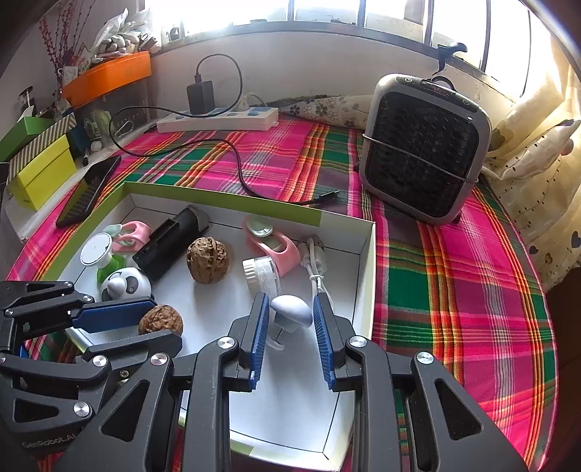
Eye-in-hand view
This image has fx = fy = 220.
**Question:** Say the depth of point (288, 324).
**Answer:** 11.6 cm

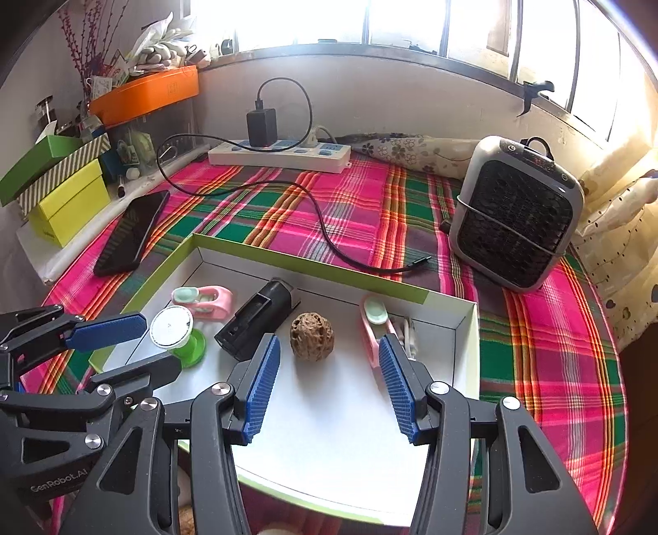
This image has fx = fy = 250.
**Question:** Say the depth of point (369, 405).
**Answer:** 14.3 cm

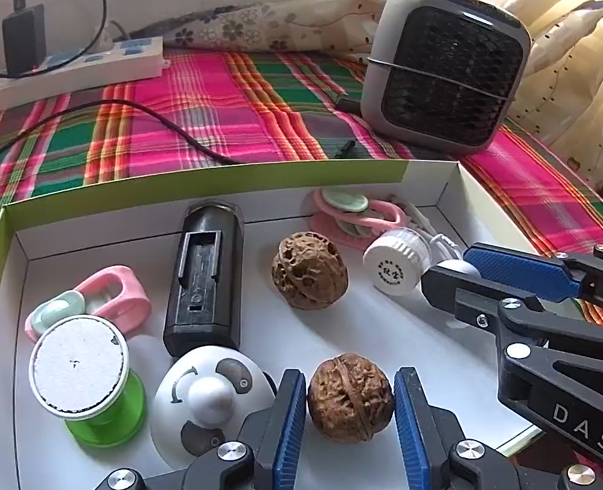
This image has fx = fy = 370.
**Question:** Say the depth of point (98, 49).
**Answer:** 30.1 cm

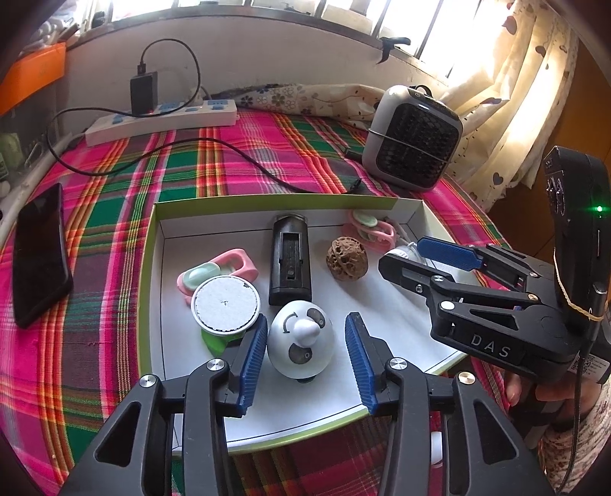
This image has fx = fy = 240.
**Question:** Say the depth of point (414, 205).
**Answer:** 21.7 cm

